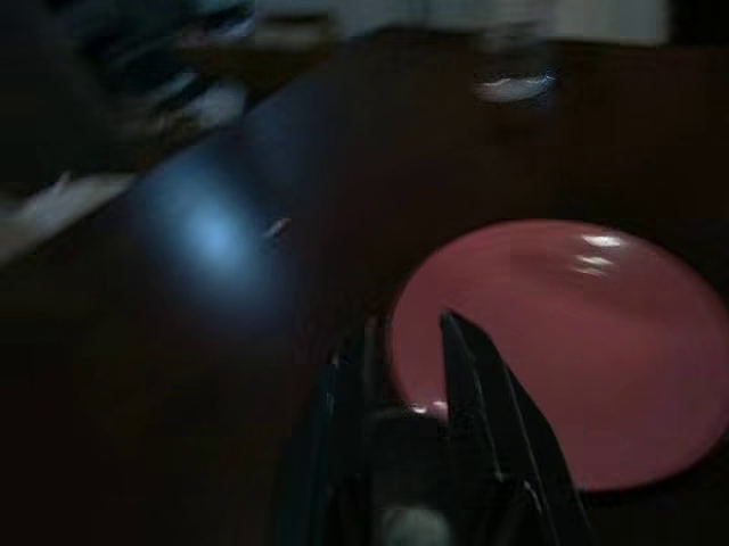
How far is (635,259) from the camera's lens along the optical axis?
0.33m

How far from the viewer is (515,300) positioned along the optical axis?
1.125ft

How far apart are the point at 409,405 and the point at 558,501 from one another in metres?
0.20

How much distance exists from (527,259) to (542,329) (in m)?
0.07

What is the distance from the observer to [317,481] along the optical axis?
0.221 ft

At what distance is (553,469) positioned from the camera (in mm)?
69

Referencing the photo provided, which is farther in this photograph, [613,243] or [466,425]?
[613,243]

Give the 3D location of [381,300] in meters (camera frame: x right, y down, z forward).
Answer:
(0.010, 0.023, 0.375)

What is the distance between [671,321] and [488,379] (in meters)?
0.28

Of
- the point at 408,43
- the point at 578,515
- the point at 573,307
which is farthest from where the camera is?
the point at 408,43

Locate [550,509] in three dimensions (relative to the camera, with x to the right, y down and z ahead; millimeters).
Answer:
(25, 32, 63)

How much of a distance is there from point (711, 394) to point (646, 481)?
68 mm

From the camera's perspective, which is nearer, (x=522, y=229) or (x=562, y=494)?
(x=562, y=494)

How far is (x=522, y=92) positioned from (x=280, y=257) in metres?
0.35

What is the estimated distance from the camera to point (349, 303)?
0.38 metres

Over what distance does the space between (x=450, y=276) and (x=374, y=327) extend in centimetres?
26.1

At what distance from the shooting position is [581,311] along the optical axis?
0.33 metres

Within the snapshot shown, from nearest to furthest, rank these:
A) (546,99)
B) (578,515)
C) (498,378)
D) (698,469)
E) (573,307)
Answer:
(578,515) < (498,378) < (698,469) < (573,307) < (546,99)

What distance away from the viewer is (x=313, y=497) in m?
0.07

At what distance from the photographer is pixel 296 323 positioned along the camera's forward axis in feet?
1.24

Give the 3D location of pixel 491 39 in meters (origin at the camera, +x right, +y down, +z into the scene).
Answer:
(0.142, -0.269, 0.531)

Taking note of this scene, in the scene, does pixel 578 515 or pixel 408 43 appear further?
pixel 408 43

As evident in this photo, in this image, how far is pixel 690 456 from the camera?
238mm
